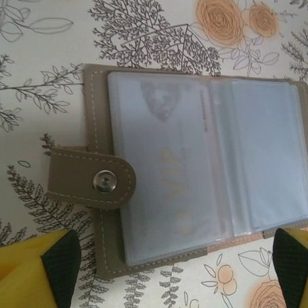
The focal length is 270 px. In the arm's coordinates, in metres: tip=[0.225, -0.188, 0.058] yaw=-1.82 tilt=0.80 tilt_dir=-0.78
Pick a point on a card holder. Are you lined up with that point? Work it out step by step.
Card holder: pixel (210, 165)
Where the gripper would land, going straight down: (140, 232)
Offset right in the picture ≈ 0.041 m
Offset up in the picture ≈ 0.034 m
Picture right, in the arm's axes = (cos(yaw), sin(yaw)) = (cos(-1.82), sin(-1.82)) = (-0.247, -0.969)
Picture up, in the arm's axes = (-sin(yaw), cos(yaw)) = (0.969, -0.247)
Move = offset right · picture right + offset up · picture up = 0.041 · (-0.247, -0.969) + 0.034 · (0.969, -0.247) = (0.023, -0.048) m
Goal = tip + move = (0.225, -0.188) + (0.023, -0.048) = (0.248, -0.236) m
Length of the move = √(0.023² + (-0.048)²) = 0.053 m
Lined up (within 0.02 m)? 0.053 ≥ 0.02, so no
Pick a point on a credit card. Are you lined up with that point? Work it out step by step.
Credit card: pixel (169, 185)
Where the gripper would land, going straight down: (140, 232)
Offset right in the picture ≈ 0.015 m
Offset up in the picture ≈ 0.022 m
Picture right, in the arm's axes = (cos(yaw), sin(yaw)) = (cos(-1.82), sin(-1.82)) = (-0.247, -0.969)
Picture up, in the arm's axes = (-sin(yaw), cos(yaw)) = (0.969, -0.247)
Move = offset right · picture right + offset up · picture up = 0.015 · (-0.247, -0.969) + 0.022 · (0.969, -0.247) = (0.018, -0.020) m
Goal = tip + move = (0.225, -0.188) + (0.018, -0.020) = (0.243, -0.208) m
Length of the move = √(0.018² + (-0.020)²) = 0.027 m
Lined up (within 0.02 m)? 0.027 ≥ 0.02, so no
